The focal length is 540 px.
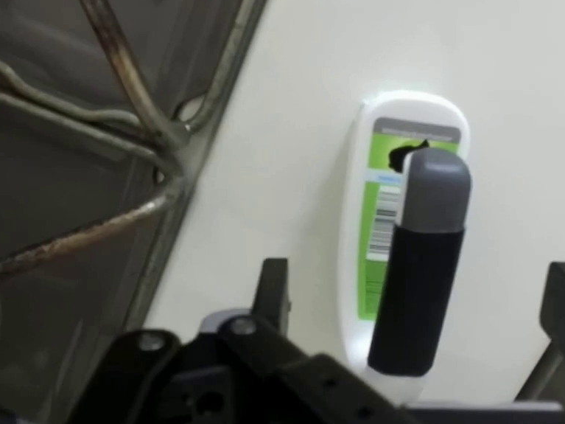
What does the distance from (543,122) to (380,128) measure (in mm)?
65

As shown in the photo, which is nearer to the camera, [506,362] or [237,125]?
[237,125]

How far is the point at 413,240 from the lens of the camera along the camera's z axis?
0.477 ft

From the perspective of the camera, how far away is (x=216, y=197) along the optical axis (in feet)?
0.686

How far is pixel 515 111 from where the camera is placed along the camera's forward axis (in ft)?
0.659

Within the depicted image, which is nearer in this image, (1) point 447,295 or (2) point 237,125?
(1) point 447,295

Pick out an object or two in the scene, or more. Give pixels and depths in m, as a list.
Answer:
- stove [538, 79]: 0.197 m
- grates [120, 53]: 0.161 m
- black handle [419, 288]: 0.148 m
- brush [411, 244]: 0.146 m

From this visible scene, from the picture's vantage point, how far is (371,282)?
0.192 meters

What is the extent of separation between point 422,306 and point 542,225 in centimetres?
9.6

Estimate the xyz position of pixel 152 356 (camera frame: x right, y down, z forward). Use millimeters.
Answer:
(-25, 28, 107)

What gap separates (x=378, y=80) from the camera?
0.197 m

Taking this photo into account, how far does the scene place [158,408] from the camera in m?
0.096

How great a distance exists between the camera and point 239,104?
0.199 meters

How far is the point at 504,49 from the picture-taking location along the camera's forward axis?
0.636 ft

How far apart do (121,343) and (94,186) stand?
124 mm

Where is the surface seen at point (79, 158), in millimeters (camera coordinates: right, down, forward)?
(-80, -21, 219)

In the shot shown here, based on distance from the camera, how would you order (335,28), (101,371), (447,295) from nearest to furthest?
(101,371) < (447,295) < (335,28)

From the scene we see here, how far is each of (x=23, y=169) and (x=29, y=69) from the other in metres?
0.040
